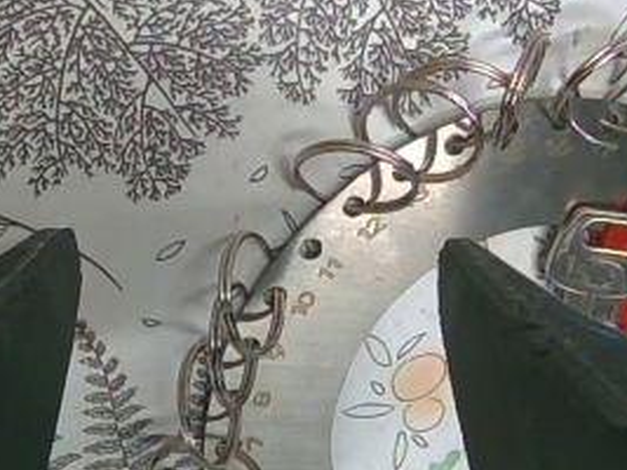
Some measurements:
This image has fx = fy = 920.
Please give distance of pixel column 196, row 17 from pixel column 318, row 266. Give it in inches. 2.2in
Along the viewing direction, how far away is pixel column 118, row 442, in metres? 0.182m
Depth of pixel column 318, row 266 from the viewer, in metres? 0.181m
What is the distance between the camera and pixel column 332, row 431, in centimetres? 19.8cm
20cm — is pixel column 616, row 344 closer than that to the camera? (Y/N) Y
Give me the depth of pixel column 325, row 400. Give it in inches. 7.7in
